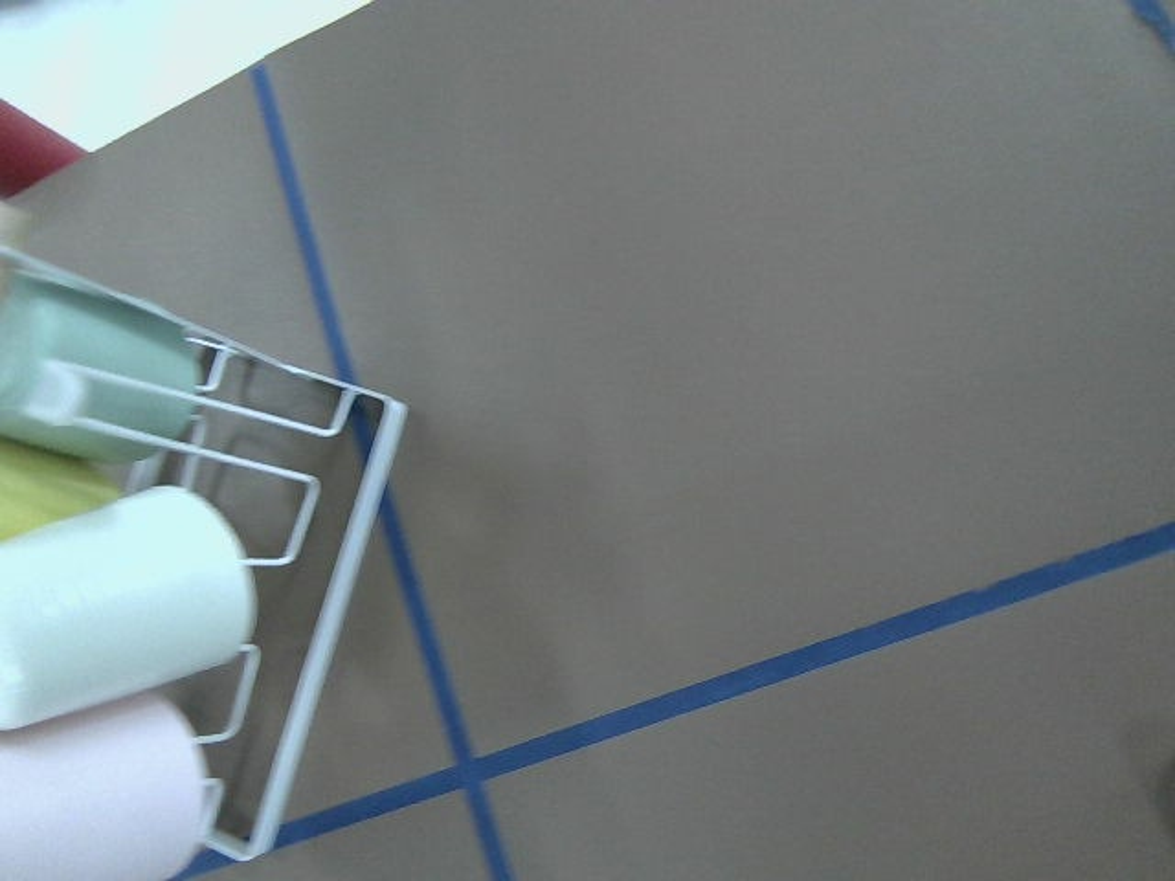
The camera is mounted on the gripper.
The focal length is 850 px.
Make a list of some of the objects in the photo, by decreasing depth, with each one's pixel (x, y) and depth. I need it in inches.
- red object: [30, 151], 21.8 in
- yellow-green cup: [39, 489], 12.8 in
- white cup: [153, 588], 11.8 in
- mint green cup: [43, 322], 11.5 in
- white wire rack: [57, 395], 10.9 in

